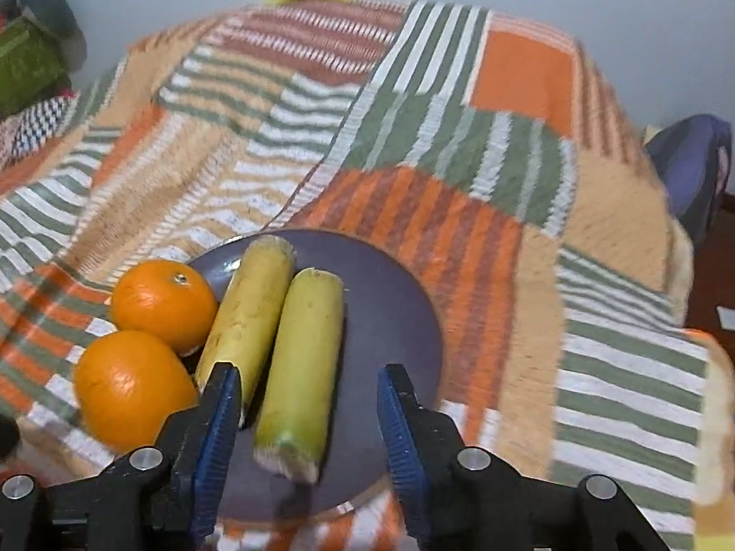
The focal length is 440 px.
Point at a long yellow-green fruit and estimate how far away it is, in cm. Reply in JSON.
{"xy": [292, 429], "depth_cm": 19.0}
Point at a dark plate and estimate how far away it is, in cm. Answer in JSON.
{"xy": [390, 315], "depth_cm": 24.7}
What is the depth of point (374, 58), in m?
0.44
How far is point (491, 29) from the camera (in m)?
0.45
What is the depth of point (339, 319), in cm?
23.3
